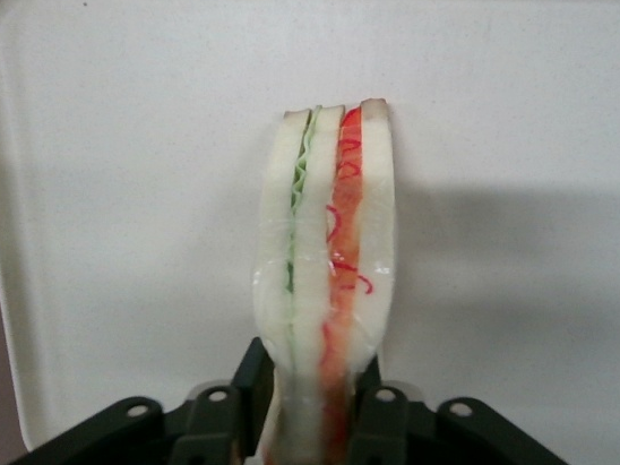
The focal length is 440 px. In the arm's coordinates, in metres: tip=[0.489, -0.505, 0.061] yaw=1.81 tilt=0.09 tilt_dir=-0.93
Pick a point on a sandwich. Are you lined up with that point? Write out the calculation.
Sandwich: at (326, 281)
Spot straight below the gripper: (315, 360)
Gap right in the image ≈ 0.007 m
Gap up in the image ≈ 0.038 m
Image right, in the arm's axes = (cos(yaw), sin(yaw)) = (cos(1.81), sin(1.81)) = (-0.237, 0.972)
Image up, in the arm's axes = (-sin(yaw), cos(yaw)) = (-0.972, -0.237)
Move = gap right * image right + gap up * image up = 0.007 * (-0.237, 0.972) + 0.038 * (-0.972, -0.237) = (-0.039, -0.002) m
New position = tip + move = (0.489, -0.505) + (-0.039, -0.002) = (0.450, -0.507) m
Distance to move = sqrt((-0.039)^2 + (-0.002)^2) = 0.039 m
Lined up (within 0.02 m)? 0.039 >= 0.02, so no
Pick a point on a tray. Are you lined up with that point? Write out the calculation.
Tray: at (119, 169)
Spot straight below the gripper: (315, 360)
Gap right in the image ≈ -0.103 m
Gap up in the image ≈ 0.067 m
Image right, in the arm's axes = (cos(yaw), sin(yaw)) = (cos(1.81), sin(1.81)) = (-0.237, 0.972)
Image up, in the arm's axes = (-sin(yaw), cos(yaw)) = (-0.972, -0.237)
Move = gap right * image right + gap up * image up = -0.103 * (-0.237, 0.972) + 0.067 * (-0.972, -0.237) = (-0.041, -0.116) m
New position = tip + move = (0.489, -0.505) + (-0.041, -0.116) = (0.448, -0.621) m
Distance to move = sqrt((-0.041)^2 + (-0.116)^2) = 0.123 m
Lined up (within 0.02 m)? 0.123 >= 0.02, so no
